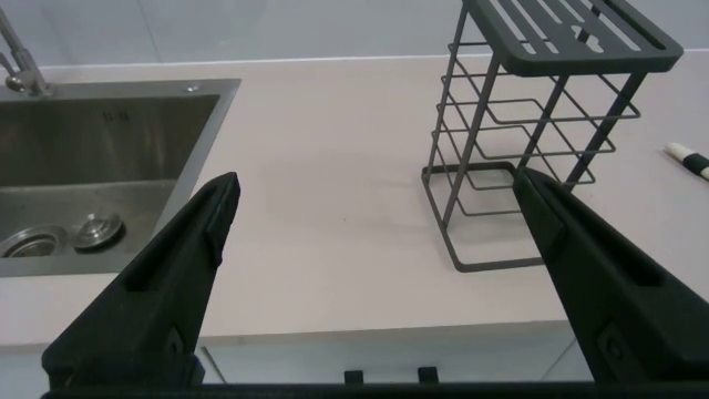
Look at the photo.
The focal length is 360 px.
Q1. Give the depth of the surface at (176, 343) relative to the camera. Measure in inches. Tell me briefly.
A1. The surface at (176, 343) sits 3.2 inches from the camera.

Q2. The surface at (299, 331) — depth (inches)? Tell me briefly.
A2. The surface at (299, 331) is at a depth of 11.5 inches.

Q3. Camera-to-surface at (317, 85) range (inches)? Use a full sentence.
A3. In camera coordinates, the surface at (317, 85) has a depth of 24.0 inches.

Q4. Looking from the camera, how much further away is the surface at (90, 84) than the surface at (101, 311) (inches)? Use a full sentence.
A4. Measured from the camera, the surface at (90, 84) sits behind the surface at (101, 311) by 21.9 inches.

